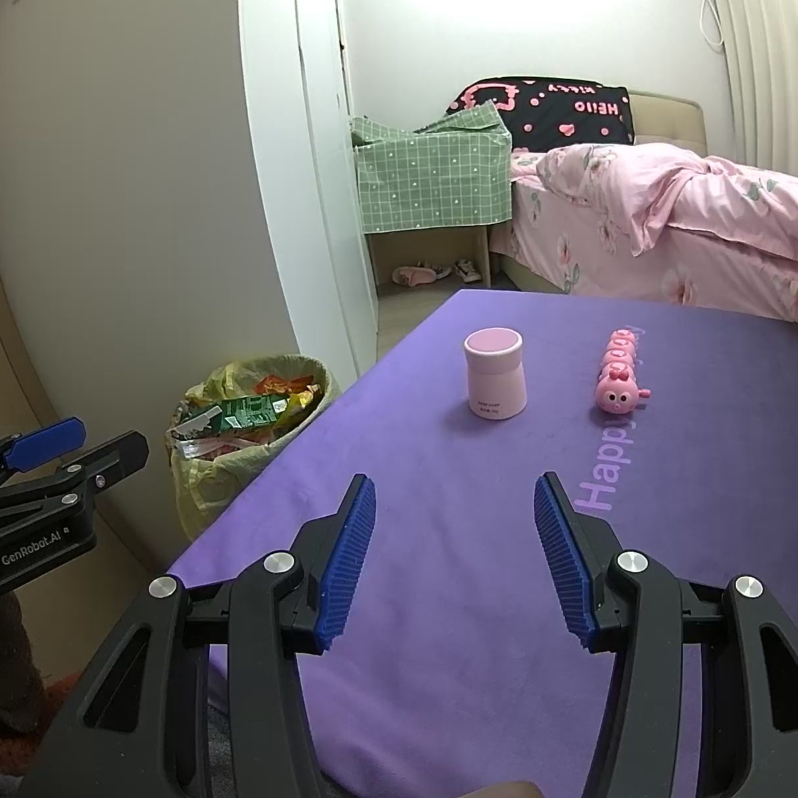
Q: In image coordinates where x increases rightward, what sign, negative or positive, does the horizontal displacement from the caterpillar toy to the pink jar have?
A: negative
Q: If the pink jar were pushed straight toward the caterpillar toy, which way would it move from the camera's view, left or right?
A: right
